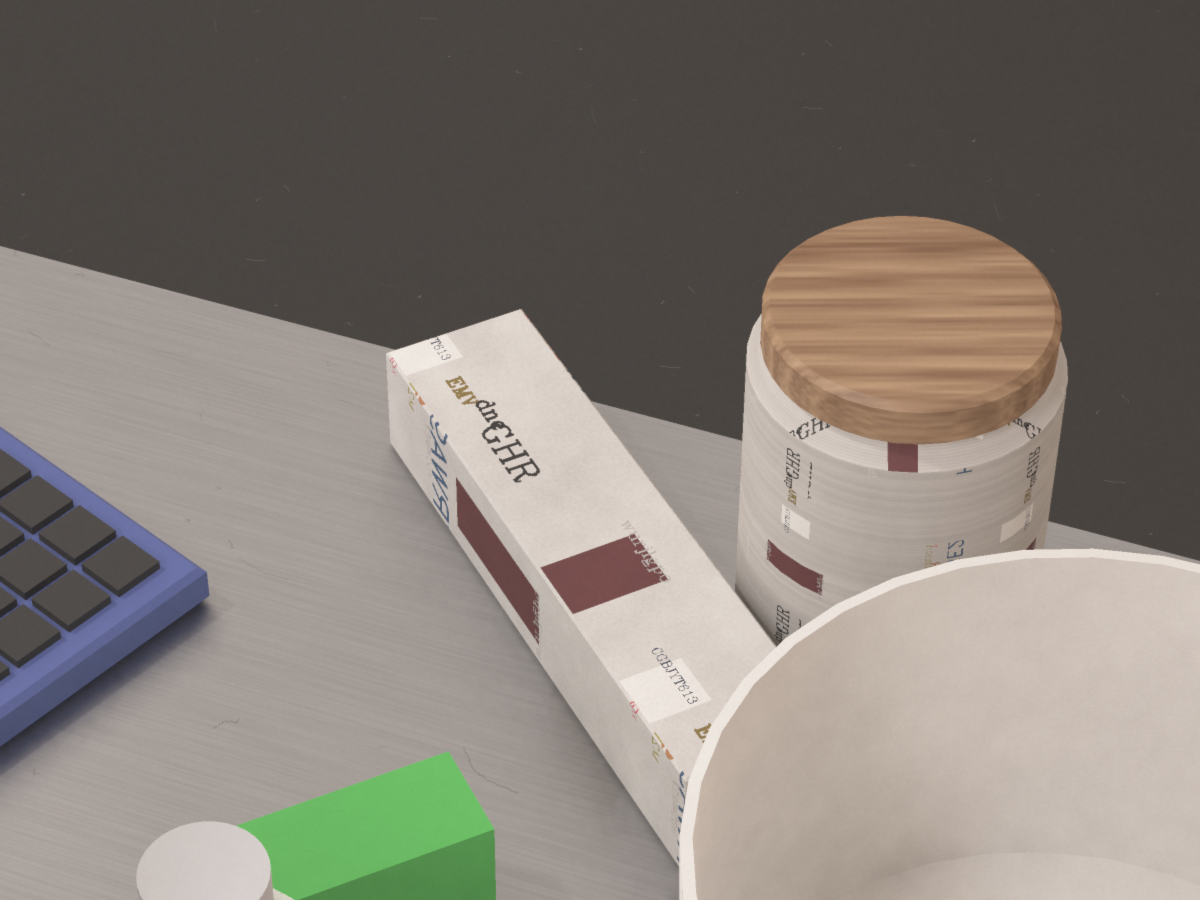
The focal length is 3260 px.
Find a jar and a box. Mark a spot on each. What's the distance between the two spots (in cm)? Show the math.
Jar: pixel (894, 413), depth ≈ 84.4 cm
Box: pixel (576, 550), depth ≈ 92.4 cm
Offset across the image ≈ 9.1 cm
Depth offset = 92.4 - 84.4 = 8.0 cm
Total distance = √(offset across the image² + depth offset²) = √(9.1² + 8.0²) = 12.1 cm
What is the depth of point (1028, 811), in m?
0.878
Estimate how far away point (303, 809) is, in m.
0.851
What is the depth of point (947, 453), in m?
0.854
